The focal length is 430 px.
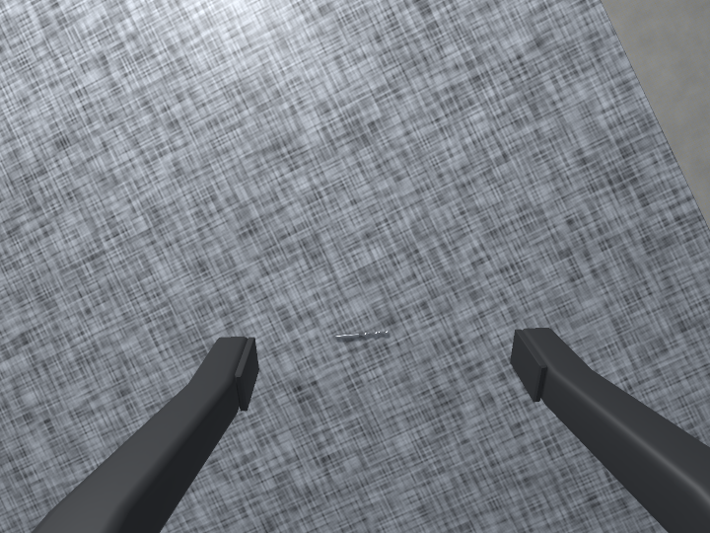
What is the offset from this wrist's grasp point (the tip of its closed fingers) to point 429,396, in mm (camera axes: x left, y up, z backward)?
(-63, -101, -289)

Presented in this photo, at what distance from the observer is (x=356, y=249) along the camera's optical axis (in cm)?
41.5

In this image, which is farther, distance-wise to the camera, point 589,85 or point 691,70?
point 691,70

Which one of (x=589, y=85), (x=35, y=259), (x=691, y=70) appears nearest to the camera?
(x=589, y=85)

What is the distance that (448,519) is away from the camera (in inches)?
16.42

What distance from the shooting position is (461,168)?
1.337 ft

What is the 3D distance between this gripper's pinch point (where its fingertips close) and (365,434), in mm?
325

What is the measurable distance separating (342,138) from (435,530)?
39.1 centimetres

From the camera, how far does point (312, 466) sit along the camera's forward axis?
42.2cm

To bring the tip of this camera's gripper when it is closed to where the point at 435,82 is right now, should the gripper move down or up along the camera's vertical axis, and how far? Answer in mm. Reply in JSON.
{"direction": "up", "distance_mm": 199}

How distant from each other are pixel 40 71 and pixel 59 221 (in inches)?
5.89

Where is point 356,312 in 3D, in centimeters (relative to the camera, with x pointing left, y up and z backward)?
(-0.1, -4.5, -41.6)

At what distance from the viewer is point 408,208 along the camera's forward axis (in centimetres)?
41.1

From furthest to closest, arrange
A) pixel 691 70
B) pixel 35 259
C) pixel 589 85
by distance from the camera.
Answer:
1. pixel 691 70
2. pixel 35 259
3. pixel 589 85

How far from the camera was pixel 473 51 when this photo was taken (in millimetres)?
404

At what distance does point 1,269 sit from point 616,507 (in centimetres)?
64.8

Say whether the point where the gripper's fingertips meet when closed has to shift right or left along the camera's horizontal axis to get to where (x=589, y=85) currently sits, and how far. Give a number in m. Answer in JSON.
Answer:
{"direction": "right", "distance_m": 0.210}

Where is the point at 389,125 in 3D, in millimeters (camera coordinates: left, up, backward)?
(-33, 134, -410)

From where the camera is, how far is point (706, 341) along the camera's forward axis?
0.40 meters

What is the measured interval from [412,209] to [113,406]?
356 millimetres

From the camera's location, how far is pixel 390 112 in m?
0.41

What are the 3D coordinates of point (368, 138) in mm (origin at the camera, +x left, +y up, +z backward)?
(-13, 123, -411)

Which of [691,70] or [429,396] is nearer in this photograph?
[429,396]

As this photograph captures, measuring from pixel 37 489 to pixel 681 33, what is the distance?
1.53 metres

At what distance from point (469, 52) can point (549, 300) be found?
24.6 cm

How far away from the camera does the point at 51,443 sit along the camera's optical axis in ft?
1.43
